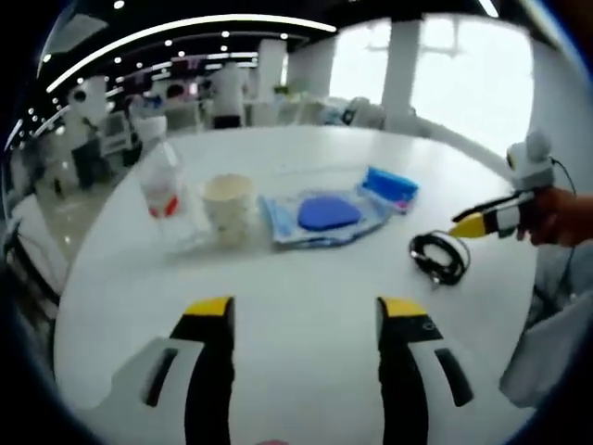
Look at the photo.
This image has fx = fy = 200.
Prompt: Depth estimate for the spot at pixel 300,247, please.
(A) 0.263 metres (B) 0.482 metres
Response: (A)

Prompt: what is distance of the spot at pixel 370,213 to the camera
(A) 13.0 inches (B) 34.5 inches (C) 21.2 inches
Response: (A)

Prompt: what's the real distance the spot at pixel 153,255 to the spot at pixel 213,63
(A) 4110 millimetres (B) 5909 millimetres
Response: (B)

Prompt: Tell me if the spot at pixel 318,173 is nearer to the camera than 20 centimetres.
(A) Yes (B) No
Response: (B)

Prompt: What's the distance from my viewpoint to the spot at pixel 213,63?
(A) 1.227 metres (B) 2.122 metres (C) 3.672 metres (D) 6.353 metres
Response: (C)

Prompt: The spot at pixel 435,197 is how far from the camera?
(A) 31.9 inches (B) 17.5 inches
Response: (B)

